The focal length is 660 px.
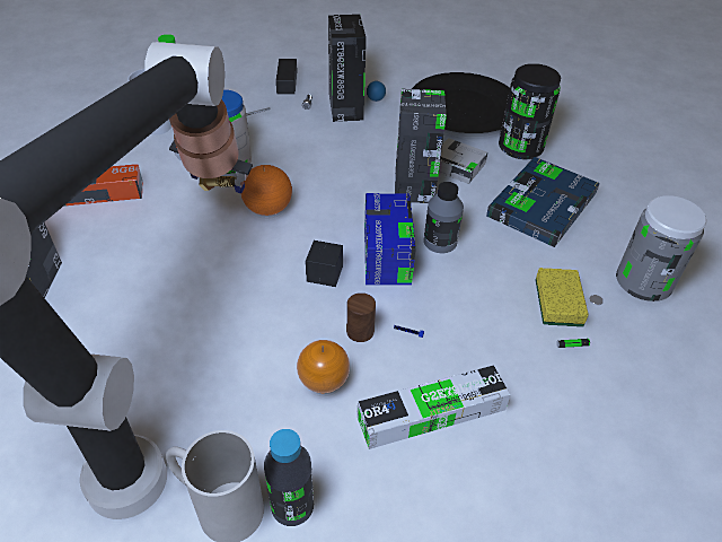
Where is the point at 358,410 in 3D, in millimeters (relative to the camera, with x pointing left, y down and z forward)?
(3, 171, 803)

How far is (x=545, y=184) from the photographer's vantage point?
111.8 cm

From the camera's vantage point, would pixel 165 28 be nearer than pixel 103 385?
No

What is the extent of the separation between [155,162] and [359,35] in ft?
1.407

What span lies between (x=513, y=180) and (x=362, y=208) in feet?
0.871

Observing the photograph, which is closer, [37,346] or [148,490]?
[37,346]

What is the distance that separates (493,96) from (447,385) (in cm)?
74.7

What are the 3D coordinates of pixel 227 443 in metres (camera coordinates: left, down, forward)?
(0.141, 0.181, 0.689)

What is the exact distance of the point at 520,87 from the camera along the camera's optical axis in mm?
1115

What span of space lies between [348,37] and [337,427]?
69.7 centimetres

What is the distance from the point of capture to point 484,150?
4.012ft

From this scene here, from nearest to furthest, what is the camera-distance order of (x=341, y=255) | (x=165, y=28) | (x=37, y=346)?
(x=37, y=346) < (x=341, y=255) < (x=165, y=28)

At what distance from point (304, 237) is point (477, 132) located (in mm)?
417

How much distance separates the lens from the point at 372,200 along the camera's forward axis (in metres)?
0.997

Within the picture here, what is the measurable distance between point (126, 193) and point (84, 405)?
58.3cm

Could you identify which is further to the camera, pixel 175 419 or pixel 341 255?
pixel 341 255

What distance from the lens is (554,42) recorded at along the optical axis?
1529mm

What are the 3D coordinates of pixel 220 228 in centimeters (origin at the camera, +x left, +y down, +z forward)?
(22.7, -6.8, 105.7)

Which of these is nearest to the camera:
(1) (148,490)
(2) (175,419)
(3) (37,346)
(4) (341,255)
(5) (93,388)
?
(3) (37,346)

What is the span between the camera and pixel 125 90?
627 mm

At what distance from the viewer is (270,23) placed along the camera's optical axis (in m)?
1.564

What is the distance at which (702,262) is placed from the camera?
1.028 meters

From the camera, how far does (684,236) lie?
2.862 feet
